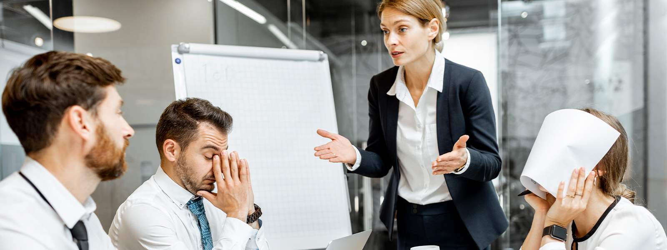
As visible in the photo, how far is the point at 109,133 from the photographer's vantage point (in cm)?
92

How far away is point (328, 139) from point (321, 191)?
0.95 feet

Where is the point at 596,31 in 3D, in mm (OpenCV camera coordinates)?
(1836, -650, 2926)

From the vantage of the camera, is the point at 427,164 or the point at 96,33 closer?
the point at 427,164

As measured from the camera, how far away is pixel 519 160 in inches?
122

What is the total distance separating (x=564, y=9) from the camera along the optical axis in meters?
2.99

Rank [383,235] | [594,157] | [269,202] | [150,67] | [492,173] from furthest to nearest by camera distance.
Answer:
[383,235] → [150,67] → [269,202] → [492,173] → [594,157]

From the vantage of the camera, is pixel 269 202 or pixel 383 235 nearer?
pixel 269 202

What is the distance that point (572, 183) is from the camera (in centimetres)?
114

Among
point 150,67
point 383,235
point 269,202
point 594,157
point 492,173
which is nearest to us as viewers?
point 594,157

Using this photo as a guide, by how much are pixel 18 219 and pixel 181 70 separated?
4.22ft

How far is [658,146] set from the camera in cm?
273

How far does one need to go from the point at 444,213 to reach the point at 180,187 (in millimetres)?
978

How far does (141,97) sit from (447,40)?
2.26 metres

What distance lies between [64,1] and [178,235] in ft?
5.60

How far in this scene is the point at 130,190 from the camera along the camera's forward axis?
2.47 metres

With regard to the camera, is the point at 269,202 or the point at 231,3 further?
the point at 231,3

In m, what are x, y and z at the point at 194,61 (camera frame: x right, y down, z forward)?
(-0.67, -0.30, 2.01)

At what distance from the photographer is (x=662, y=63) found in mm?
2730

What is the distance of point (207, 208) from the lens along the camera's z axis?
159cm

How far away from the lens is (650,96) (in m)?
2.76

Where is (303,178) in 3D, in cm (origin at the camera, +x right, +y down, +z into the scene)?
(-15, 28, 214)

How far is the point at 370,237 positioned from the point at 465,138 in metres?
2.24
